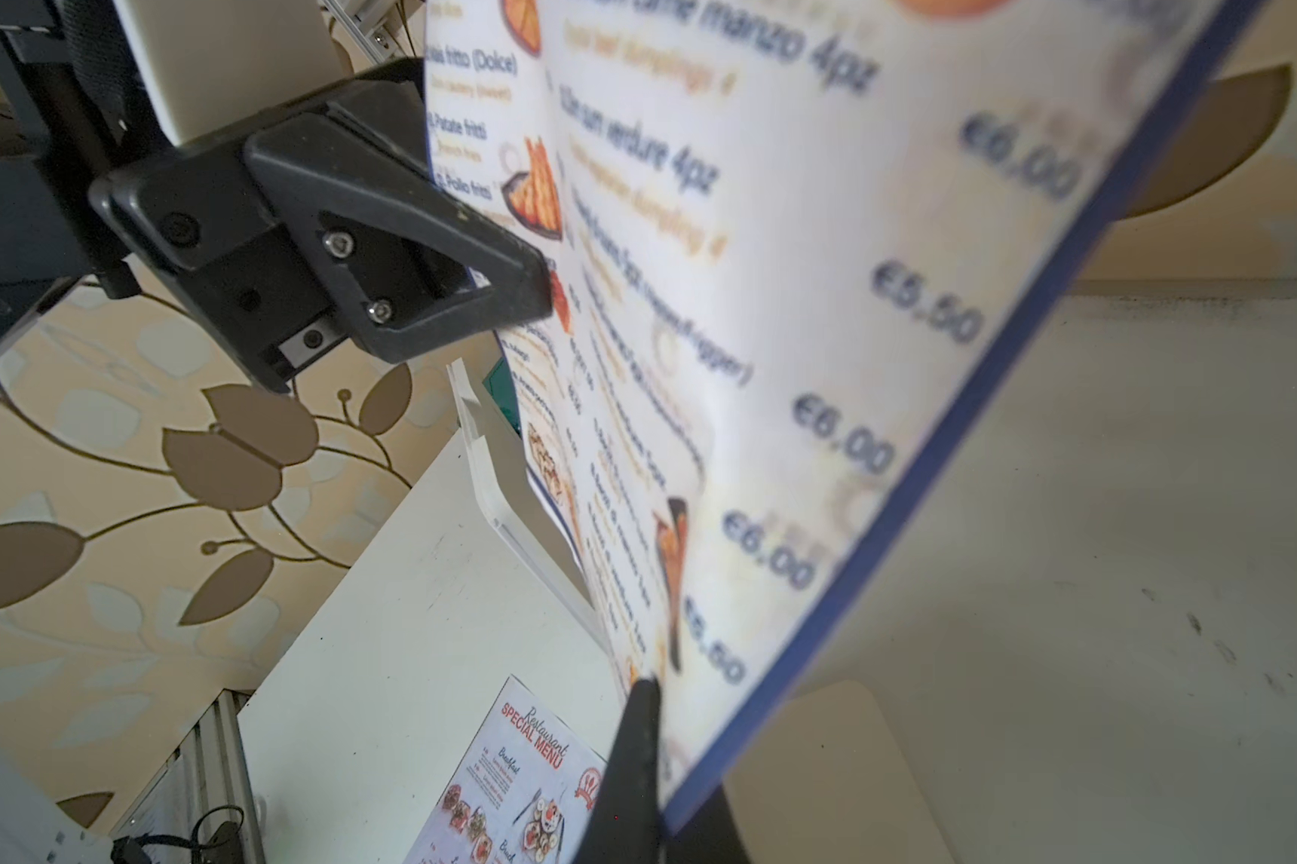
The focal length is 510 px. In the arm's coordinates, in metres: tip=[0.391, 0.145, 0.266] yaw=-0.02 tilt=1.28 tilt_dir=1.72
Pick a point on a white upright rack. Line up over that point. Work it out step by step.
White upright rack: at (496, 463)
Where the gripper would land: (906, 861)
Offset right in the picture ~ -0.124 m
Offset up in the picture ~ 0.139 m
Picture right, in the arm's axes = (cos(yaw), sin(yaw)) = (cos(-0.02), sin(-0.02)) = (1.000, -0.020)
Picture up, in the arm's axes = (-sin(yaw), cos(yaw)) = (0.020, 1.000)
Move = offset right * picture right + offset up * picture up = -0.124 * (1.000, -0.020) + 0.139 * (0.020, 1.000) = (-0.121, 0.141) m
New position = tip + move = (0.391, 0.145) + (-0.121, 0.141) = (0.270, 0.286) m
Distance to move = sqrt((-0.121)**2 + 0.141**2) = 0.186 m
Lined up already (within 0.02 m)? 0.186 >= 0.02, so no
